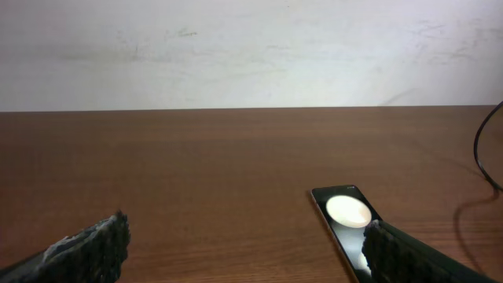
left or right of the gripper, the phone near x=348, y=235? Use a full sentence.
Measured against the claw, the phone near x=348, y=235 lies right.
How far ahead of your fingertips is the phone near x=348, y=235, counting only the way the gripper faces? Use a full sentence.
The forward offset of the phone near x=348, y=235 from the gripper's fingertips along the tool axis is 5.9 in.
